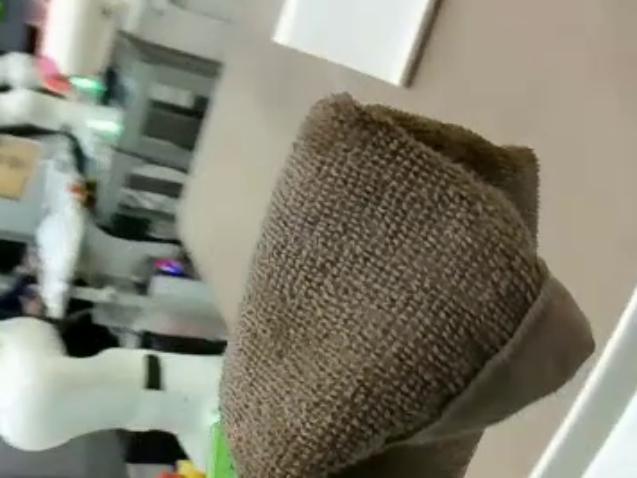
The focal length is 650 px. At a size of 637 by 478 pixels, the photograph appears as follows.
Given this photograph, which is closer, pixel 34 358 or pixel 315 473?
pixel 315 473

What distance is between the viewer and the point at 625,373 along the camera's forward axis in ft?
0.97

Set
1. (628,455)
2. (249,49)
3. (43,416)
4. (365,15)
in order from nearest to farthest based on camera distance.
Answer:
(628,455) → (365,15) → (43,416) → (249,49)

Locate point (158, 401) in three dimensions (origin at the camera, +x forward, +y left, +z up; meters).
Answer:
(0.820, 0.207, -0.213)

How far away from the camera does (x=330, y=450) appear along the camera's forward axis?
0.10 m

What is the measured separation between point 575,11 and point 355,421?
0.36 meters

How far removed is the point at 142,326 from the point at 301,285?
7.973ft

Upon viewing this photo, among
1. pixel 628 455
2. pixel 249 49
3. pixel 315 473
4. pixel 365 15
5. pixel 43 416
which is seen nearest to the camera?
pixel 315 473

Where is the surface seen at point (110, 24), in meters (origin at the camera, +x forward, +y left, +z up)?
(0.539, 0.180, 0.192)

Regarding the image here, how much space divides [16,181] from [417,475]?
3160mm

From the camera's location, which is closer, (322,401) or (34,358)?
(322,401)

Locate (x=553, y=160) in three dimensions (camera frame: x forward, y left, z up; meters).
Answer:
(0.382, -0.144, 0.048)

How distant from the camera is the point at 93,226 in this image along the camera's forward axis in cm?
227.9

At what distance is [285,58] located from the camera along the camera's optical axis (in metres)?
0.74

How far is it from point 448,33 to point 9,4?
415 millimetres

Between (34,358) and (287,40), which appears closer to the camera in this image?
(287,40)

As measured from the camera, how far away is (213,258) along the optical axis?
2.727 feet

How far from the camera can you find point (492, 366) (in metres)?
0.11

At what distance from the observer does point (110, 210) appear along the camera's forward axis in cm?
217.7

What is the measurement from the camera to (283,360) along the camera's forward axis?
111 mm

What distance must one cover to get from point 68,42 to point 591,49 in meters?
0.41

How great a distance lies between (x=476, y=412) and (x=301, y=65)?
63.1 cm

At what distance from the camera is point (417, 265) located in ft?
0.35
